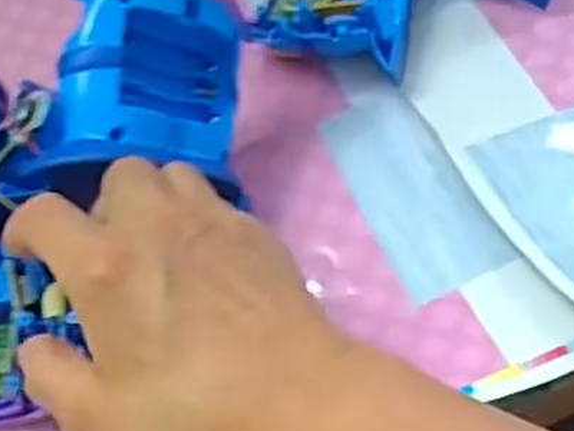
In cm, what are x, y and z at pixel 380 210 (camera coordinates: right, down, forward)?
(4.2, -0.2, 40.9)

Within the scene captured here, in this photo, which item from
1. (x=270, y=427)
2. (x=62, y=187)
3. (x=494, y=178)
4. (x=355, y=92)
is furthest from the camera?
(x=355, y=92)

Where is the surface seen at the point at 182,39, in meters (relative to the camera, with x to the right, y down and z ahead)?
(-0.043, -0.072, 0.383)

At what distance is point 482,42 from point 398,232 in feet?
0.359

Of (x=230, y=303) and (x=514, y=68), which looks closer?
(x=230, y=303)

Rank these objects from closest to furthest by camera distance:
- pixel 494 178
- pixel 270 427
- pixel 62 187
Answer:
pixel 270 427 → pixel 62 187 → pixel 494 178

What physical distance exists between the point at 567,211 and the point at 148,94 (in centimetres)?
18.3

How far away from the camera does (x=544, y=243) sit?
0.371 m

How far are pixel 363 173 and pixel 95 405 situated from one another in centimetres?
18.4

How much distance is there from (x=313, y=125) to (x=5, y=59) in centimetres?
18.2

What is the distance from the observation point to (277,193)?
416 millimetres

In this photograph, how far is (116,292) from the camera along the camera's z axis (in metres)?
0.284

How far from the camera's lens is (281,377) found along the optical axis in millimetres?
273

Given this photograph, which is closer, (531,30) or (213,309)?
(213,309)

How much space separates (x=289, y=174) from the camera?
0.422m

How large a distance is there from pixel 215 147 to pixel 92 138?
0.052m

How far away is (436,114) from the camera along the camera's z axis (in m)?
0.421

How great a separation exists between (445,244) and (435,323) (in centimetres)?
4.0

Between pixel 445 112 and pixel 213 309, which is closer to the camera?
pixel 213 309

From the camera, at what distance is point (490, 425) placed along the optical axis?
282 millimetres

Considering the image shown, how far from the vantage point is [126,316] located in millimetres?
282

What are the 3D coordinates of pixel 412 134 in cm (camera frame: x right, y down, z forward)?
(5.9, -3.8, 42.5)

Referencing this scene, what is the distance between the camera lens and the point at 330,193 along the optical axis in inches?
16.41
